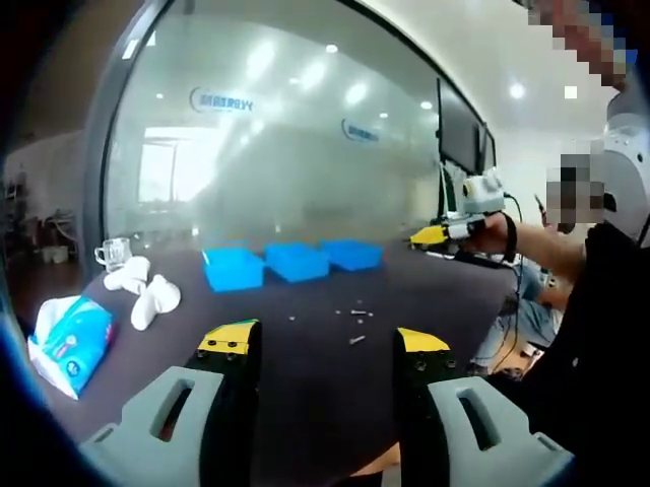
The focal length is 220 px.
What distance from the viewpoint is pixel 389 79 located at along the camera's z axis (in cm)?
100.2

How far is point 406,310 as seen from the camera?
350 mm

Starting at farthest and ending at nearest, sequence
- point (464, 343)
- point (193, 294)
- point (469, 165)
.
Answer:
point (469, 165), point (193, 294), point (464, 343)

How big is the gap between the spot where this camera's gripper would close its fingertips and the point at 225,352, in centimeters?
6.5

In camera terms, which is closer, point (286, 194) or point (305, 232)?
point (286, 194)

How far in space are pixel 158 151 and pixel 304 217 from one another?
1.976 ft

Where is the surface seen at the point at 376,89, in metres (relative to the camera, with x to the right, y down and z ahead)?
(0.246, -0.795, 0.955)

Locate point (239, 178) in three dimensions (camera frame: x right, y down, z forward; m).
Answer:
(-0.310, -0.198, 0.667)

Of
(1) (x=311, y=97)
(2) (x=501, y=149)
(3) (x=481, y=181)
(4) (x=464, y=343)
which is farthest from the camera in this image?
(2) (x=501, y=149)

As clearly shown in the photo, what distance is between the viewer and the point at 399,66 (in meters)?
1.044

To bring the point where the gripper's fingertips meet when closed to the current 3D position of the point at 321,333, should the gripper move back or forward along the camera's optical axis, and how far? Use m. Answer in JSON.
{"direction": "forward", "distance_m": 0.155}

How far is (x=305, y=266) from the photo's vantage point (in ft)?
1.574

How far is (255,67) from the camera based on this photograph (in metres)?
0.594

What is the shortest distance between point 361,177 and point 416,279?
612 mm

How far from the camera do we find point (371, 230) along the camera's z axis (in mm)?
1079

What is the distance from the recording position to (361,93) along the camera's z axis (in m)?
0.902

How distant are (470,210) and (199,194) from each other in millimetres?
730

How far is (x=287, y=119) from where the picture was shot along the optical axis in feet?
2.379

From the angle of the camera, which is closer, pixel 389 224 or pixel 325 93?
pixel 325 93

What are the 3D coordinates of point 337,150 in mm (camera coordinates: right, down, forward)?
(29, -370, 881)

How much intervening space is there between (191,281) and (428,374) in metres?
0.487

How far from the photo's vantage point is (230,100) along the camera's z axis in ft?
1.909

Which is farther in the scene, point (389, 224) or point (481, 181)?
point (389, 224)

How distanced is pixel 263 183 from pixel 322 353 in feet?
2.072

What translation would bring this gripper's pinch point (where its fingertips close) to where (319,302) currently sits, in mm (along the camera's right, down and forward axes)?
(-18, 69, 253)

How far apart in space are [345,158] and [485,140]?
1.020 meters

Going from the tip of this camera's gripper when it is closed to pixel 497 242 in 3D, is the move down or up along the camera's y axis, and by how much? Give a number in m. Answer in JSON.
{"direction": "up", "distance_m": 0.039}
